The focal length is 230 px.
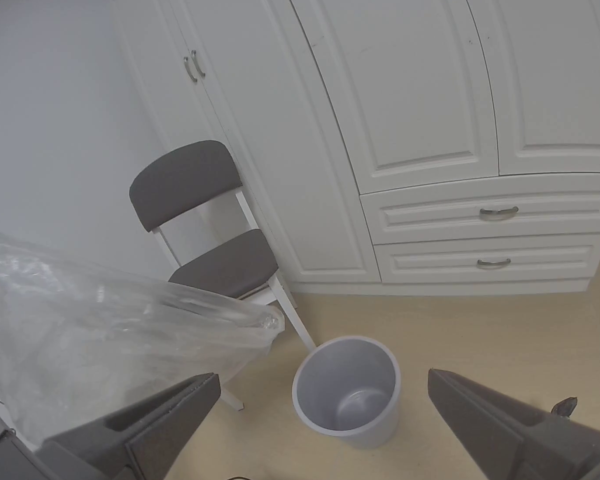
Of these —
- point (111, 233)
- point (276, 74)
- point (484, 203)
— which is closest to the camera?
point (484, 203)

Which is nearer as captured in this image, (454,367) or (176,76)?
(454,367)

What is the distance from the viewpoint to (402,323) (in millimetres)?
720

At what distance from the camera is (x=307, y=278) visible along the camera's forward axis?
3.308ft

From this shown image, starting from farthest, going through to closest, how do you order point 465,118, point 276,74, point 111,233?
point 111,233, point 276,74, point 465,118

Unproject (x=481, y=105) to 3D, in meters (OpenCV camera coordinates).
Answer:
(0.415, -0.329, 0.395)

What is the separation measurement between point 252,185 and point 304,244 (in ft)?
0.995

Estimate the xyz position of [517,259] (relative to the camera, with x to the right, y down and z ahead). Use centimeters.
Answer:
(67.2, 4.3, 52.0)

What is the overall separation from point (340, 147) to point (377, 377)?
0.635 metres

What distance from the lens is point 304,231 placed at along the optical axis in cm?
85.8

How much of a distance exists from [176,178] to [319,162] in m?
0.476

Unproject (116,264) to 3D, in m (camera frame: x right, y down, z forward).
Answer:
(-0.863, 0.095, 0.899)

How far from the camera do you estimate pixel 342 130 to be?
594 mm

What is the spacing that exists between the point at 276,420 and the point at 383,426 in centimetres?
40.1

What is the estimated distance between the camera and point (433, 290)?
0.740m

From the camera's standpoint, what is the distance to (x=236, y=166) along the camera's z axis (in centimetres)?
82.8

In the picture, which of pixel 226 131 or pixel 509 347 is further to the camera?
pixel 226 131

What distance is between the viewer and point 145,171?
0.688 m

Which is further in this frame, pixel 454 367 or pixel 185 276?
pixel 185 276

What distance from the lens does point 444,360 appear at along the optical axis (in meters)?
0.536

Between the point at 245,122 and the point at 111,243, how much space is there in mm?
822

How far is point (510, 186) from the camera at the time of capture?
441 millimetres

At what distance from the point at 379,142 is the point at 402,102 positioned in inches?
4.80
